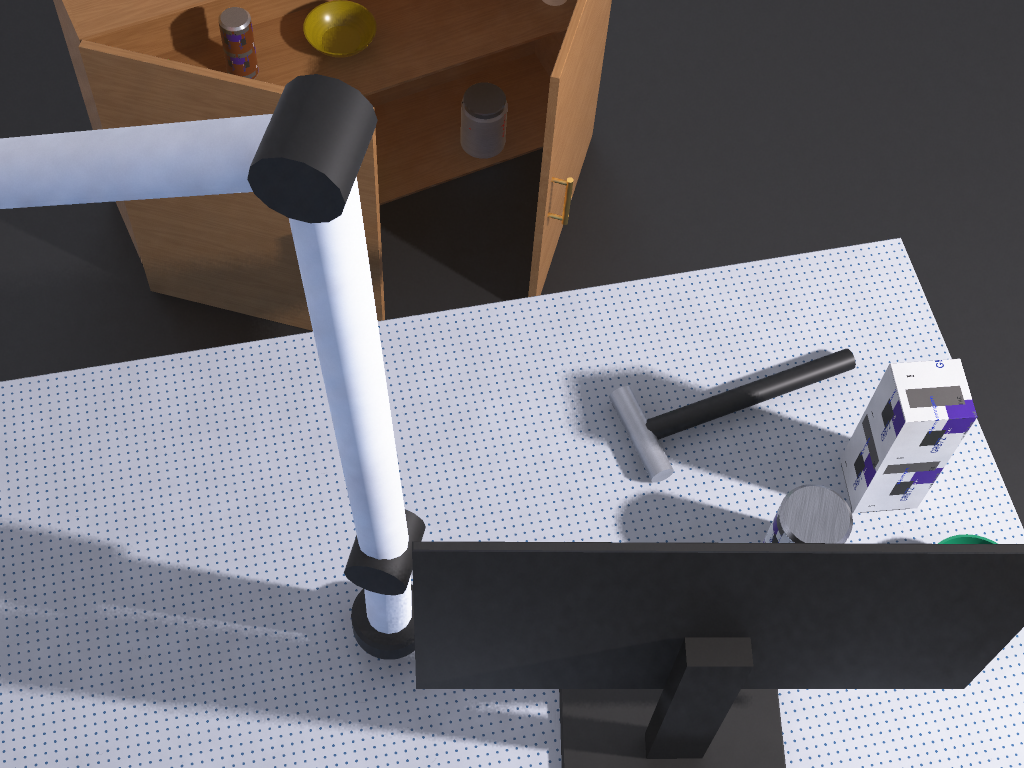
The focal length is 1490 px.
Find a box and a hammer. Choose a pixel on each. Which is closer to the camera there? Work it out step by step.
Box: pixel (907, 435), depth ≈ 145.9 cm
Hammer: pixel (714, 407), depth ≈ 164.3 cm
Compare the depths: 145.9 < 164.3
Answer: box
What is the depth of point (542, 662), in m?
1.291
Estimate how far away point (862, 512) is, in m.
1.613
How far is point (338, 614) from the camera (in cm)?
152.9
